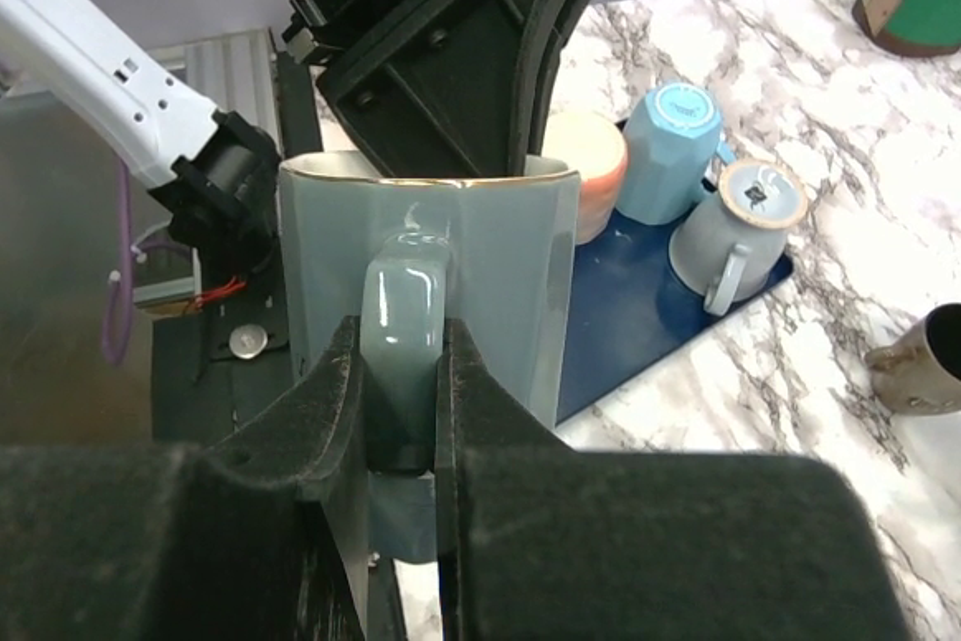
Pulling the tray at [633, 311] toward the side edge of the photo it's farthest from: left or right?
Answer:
left
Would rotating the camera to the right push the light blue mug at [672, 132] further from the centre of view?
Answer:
no
